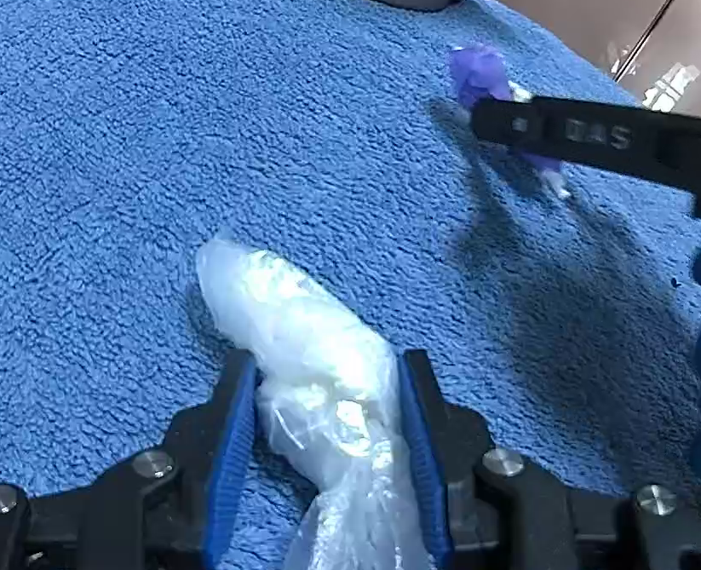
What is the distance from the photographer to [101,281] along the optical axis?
0.131 m

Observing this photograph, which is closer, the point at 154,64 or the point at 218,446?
the point at 218,446

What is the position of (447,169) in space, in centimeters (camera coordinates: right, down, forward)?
(4.2, -4.9, 21.7)

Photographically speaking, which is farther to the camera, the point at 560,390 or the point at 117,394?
the point at 560,390

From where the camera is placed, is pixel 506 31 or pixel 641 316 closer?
pixel 641 316

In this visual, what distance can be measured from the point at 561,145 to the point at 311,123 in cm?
10.0

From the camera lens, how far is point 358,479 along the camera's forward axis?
3.94 inches

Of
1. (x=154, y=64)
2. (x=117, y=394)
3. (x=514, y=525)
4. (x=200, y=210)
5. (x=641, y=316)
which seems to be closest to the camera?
(x=514, y=525)

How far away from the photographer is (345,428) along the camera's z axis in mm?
107

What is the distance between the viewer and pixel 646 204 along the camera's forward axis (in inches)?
10.88

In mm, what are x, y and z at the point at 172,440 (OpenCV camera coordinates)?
(-31, 28, 86)

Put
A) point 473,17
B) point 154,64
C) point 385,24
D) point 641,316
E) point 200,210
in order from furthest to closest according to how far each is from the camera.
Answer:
point 473,17 → point 385,24 → point 641,316 → point 154,64 → point 200,210

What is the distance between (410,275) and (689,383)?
0.143 meters

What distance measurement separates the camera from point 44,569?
0.062 metres

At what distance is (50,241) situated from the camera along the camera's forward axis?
13.0 centimetres

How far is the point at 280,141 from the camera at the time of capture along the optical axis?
0.623 feet

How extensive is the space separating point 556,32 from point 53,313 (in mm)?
1188

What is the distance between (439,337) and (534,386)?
3.8 cm

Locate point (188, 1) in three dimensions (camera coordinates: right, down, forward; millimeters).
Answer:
(-82, -142, 226)

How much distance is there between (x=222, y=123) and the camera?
0.185 m

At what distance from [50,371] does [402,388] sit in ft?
0.274

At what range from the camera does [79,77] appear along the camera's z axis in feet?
0.557

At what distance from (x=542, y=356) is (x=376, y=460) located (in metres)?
0.095
